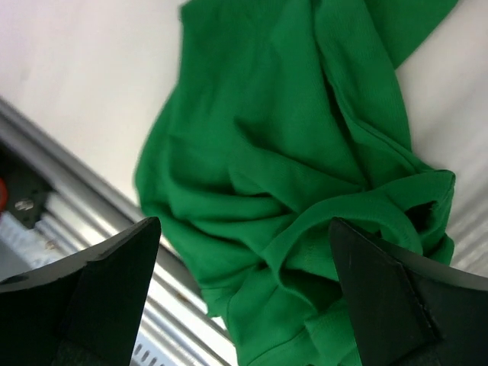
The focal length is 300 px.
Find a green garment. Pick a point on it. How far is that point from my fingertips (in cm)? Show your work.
Where the fingertips would meet: at (243, 225), depth ≈ 14.9 cm
Green garment: at (280, 136), depth ≈ 20.7 cm
Forward = object depth − fingertip depth = 20.7 − 14.9 = 5.8 cm
Right of the fingertips ≈ 2.5 cm
Down from the fingertips ≈ -5.3 cm
Straight-line distance = √(forward² + right² + down²) = √(5.8² + 2.5² + (-5.3)²) = 8.2 cm
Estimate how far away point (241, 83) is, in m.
0.21
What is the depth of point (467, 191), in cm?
20.0
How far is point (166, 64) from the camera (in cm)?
25.7
